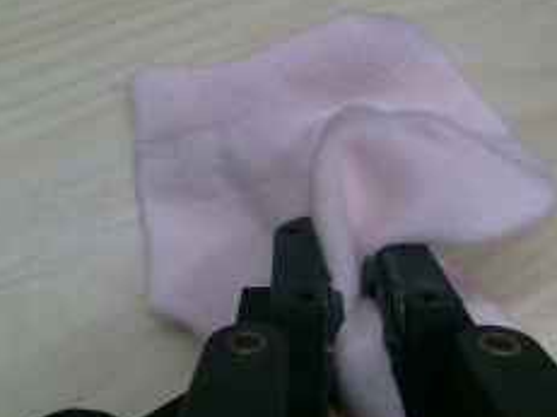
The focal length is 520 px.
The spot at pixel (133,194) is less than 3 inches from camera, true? No.
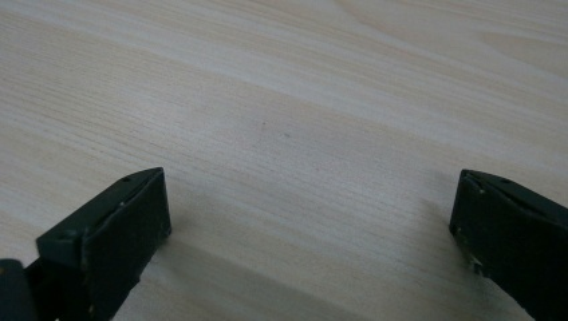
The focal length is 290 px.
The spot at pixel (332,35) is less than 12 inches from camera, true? Yes.
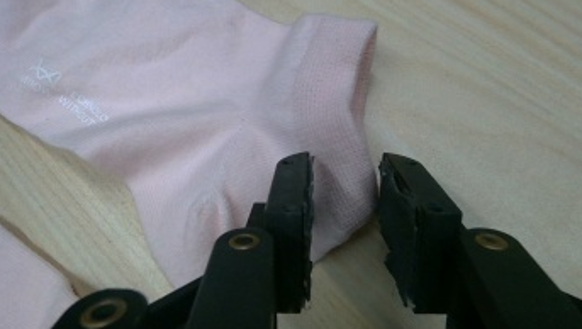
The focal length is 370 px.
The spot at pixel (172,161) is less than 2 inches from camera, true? No.
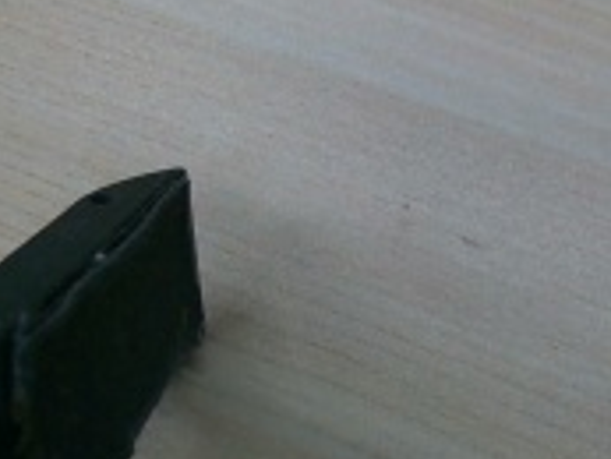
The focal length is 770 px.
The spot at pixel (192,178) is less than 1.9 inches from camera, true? No.
